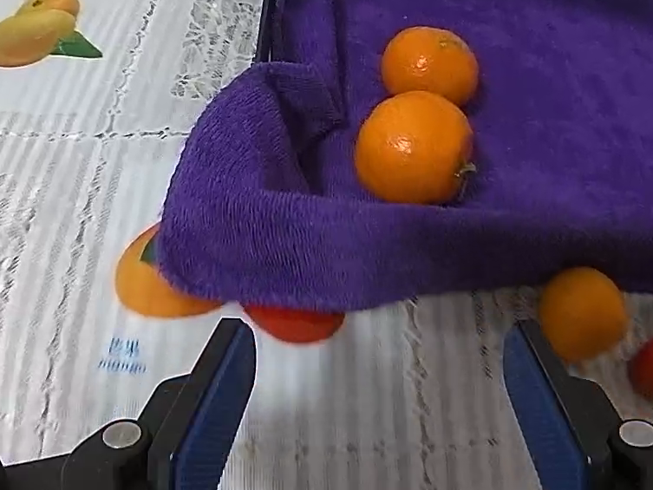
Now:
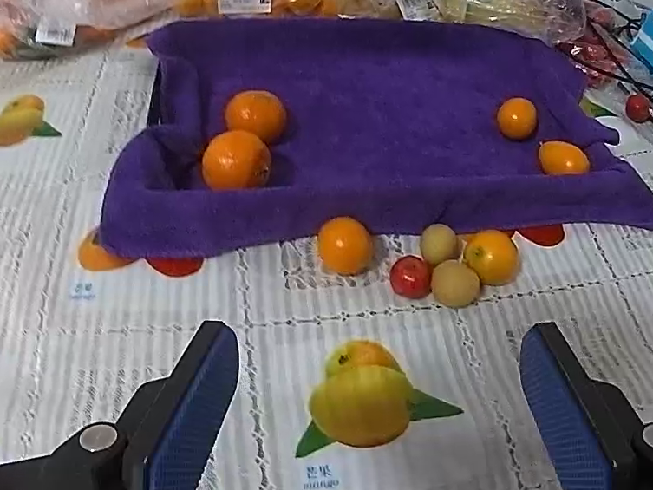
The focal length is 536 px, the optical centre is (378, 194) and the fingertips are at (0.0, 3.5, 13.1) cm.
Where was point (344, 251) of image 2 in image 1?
[584, 322]
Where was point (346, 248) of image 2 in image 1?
[588, 317]
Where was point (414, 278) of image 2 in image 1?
out of view
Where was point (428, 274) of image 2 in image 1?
out of view
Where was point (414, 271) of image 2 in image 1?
out of view
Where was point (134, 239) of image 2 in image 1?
[227, 269]
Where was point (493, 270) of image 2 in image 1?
out of view
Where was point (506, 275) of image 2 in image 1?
out of view
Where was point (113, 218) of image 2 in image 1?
[190, 224]
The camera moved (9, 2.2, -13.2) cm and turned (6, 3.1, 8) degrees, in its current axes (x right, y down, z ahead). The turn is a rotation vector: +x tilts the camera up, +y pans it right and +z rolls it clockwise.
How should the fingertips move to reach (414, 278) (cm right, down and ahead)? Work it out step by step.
In image 1: out of view, so can't triangulate
Depth ≈ 29.8 cm
Right of the camera = (x - centre x) × depth / focal length = (414 - 378) × 29.8 / 536 = 2.0 cm
Down from the camera = (y - centre y) × depth / focal length = (278 - 194) × 29.8 / 536 = 4.7 cm
From the fingertips = (right, down, depth) - fingertips = (2.0, 4.7, 29.8) - (0.0, 3.5, 13.1) = (2.0, 1.2, 16.7) cm
Would the fingertips close on that exact spot? no
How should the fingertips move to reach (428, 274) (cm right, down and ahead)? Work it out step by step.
In image 1: out of view, so can't triangulate
Depth ≈ 30.2 cm
Right of the camera = (x - centre x) × depth / focal length = (428 - 378) × 30.2 / 536 = 2.8 cm
Down from the camera = (y - centre y) × depth / focal length = (274 - 194) × 30.2 / 536 = 4.5 cm
From the fingertips = (right, down, depth) - fingertips = (2.8, 4.5, 30.2) - (0.0, 3.5, 13.1) = (2.8, 1.0, 17.1) cm
Would the fingertips close on that exact spot? no
